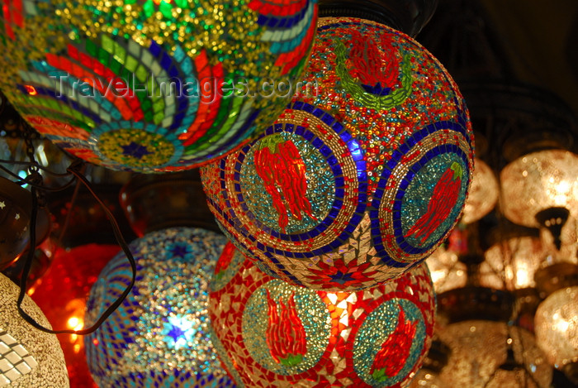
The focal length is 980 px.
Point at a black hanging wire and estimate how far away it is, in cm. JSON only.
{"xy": [30, 256], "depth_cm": 85.0}
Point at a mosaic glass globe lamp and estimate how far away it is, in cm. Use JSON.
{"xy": [352, 164], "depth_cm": 87.0}
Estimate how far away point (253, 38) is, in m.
0.71
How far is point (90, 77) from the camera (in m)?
0.69
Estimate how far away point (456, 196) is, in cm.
93.4
